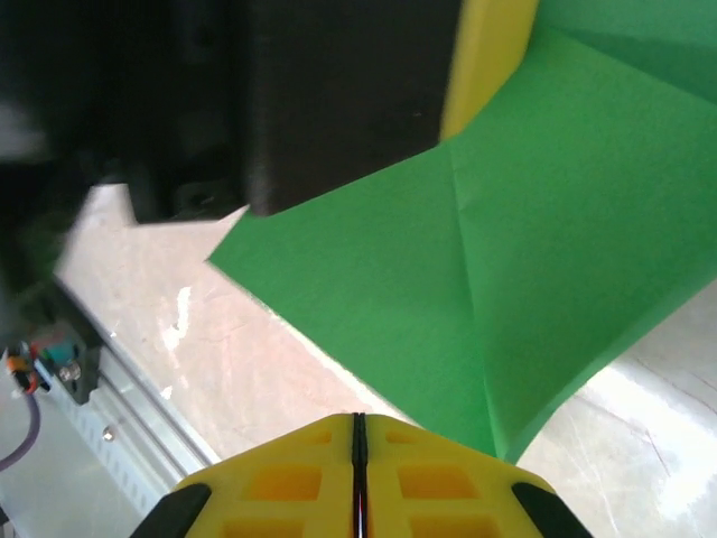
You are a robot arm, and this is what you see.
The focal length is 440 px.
1. More than 20 cm between the camera and the paper located at column 528, row 235? Answer in JSON.
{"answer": false}
2. does point column 225, row 380 sit closer to the lens than point column 143, row 323 does
Answer in JSON.
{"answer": true}
3. does the rail located at column 124, row 437 exceed 50 cm in distance from the camera
Answer in JSON.
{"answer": false}
